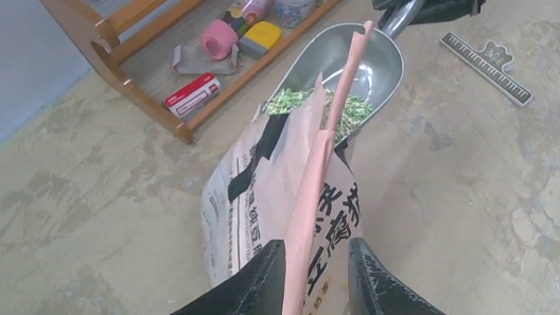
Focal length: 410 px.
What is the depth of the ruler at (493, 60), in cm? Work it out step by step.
Actual size ≈ 4.9 cm
Edges: (481, 75), (504, 47)
Apparent size = √((504 − 481)² + (75 − 47)²) = 36 px
Depth = focal length × actual size / apparent size = 410 × 4.9 / 36 = 55.8 cm
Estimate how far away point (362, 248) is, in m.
0.130
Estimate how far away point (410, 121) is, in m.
0.523
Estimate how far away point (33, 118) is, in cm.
54.0
